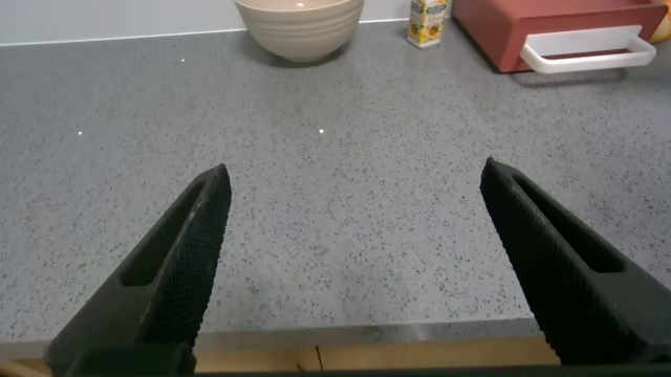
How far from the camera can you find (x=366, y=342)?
261 millimetres

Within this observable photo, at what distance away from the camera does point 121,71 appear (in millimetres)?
549

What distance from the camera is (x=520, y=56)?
1.492ft

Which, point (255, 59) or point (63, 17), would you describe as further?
point (63, 17)

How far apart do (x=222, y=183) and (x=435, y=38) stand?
533 millimetres

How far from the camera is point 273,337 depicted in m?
0.259

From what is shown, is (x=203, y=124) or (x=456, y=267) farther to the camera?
(x=203, y=124)

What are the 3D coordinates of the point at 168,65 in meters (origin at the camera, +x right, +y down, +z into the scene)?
(-0.265, -0.201, 0.555)

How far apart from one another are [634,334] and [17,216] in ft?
1.553

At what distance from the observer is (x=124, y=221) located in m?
0.333

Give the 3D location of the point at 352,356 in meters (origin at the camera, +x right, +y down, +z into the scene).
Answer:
(0.019, 0.136, 0.271)

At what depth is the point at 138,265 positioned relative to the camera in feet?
0.257

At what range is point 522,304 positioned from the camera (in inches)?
10.18

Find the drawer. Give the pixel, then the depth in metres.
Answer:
(545, 25), 0.432 metres

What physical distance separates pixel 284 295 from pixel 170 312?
0.207 metres

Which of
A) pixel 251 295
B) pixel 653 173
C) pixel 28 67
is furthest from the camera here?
pixel 28 67

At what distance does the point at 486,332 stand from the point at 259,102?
378 mm

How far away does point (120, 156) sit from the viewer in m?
0.403
